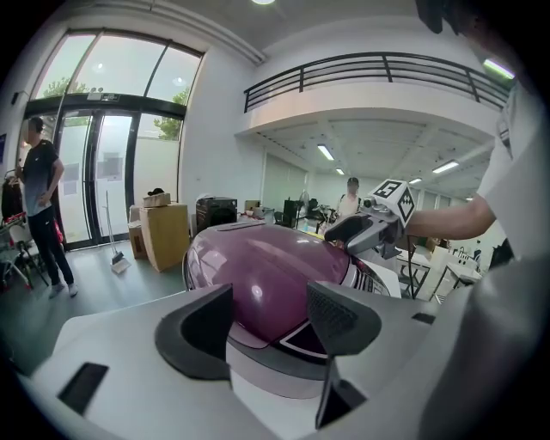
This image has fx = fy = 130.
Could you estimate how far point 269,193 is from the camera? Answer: 4.45 m from the camera.
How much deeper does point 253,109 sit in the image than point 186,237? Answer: Looks like 0.64 m.
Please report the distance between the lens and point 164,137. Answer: It's 1.90 m away.
